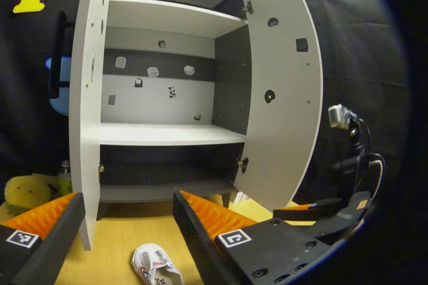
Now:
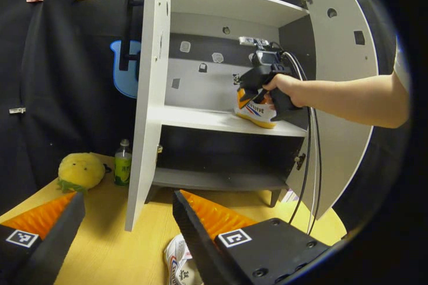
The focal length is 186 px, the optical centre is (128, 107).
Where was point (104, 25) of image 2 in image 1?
[38, 41]
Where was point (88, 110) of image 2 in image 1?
[24, 130]
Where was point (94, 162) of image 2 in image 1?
[38, 183]
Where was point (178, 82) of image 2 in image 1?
[115, 98]
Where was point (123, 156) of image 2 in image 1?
[66, 176]
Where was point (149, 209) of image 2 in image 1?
[103, 226]
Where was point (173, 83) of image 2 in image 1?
[109, 99]
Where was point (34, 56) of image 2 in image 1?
out of view
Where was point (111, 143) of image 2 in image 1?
[51, 164]
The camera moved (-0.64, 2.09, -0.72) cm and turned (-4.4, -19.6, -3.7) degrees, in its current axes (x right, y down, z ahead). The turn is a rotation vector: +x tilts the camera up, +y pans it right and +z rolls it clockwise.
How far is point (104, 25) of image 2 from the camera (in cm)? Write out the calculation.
Match in image 1: (38, 41)
Lens distortion: too large to triangulate
Depth ≈ 83.7 cm
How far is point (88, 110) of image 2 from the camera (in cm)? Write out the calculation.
Match in image 1: (24, 130)
Lens distortion: too large to triangulate
Depth ≈ 92.1 cm
